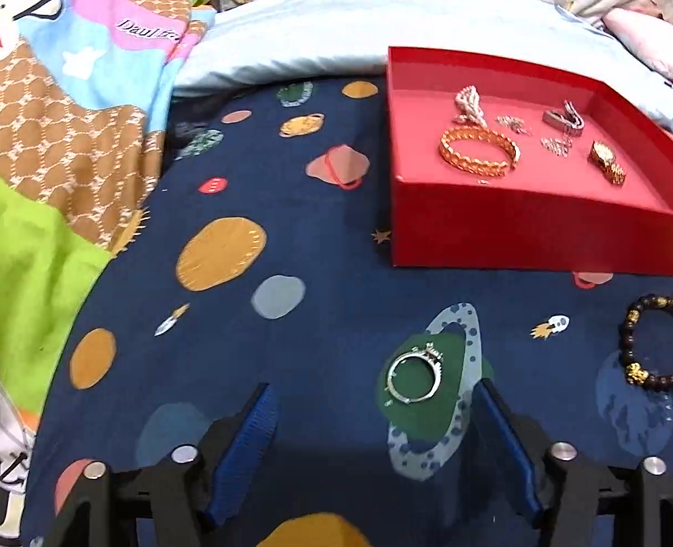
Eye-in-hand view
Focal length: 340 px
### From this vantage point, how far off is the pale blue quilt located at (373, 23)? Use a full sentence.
The camera is separated from the pale blue quilt located at (373, 23) by 398 mm.

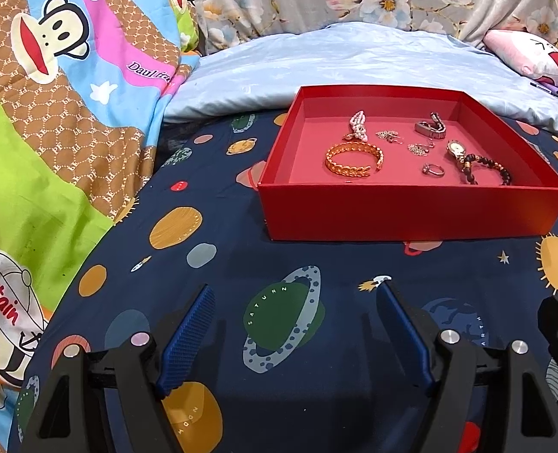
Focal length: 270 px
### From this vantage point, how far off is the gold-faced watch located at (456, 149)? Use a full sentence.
The camera is separated from the gold-faced watch located at (456, 149) by 226 mm.

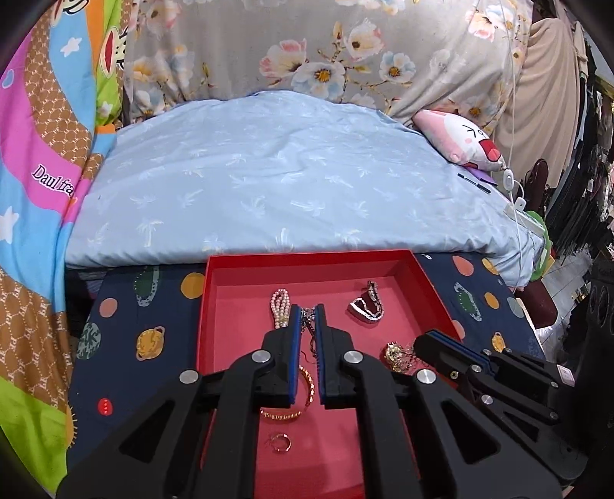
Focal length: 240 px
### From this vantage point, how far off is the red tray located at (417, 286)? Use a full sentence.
The camera is separated from the red tray located at (417, 286) by 263 mm.

